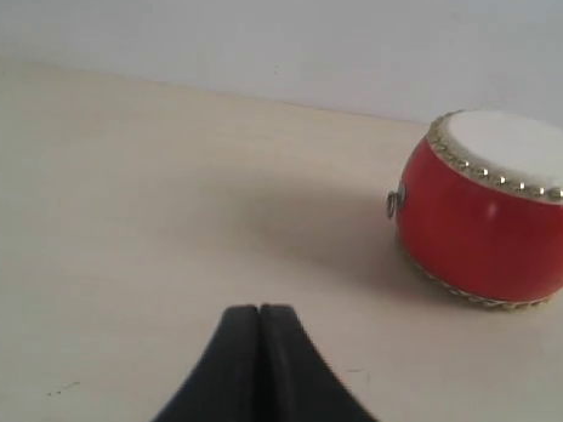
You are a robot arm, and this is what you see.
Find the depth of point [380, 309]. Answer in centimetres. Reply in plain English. Its depth is about 41.2 cm.
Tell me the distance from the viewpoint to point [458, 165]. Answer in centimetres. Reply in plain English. 39.4 cm or so.
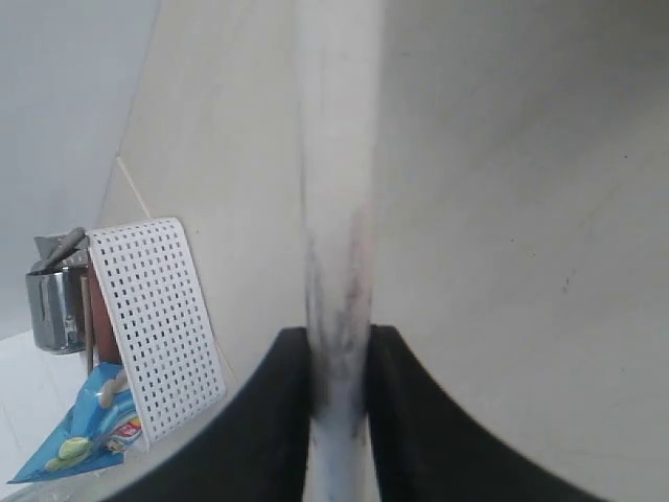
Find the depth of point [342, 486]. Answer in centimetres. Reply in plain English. Its depth is about 11.4 cm.
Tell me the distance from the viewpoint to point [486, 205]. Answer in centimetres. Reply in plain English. 26.5 cm or so.
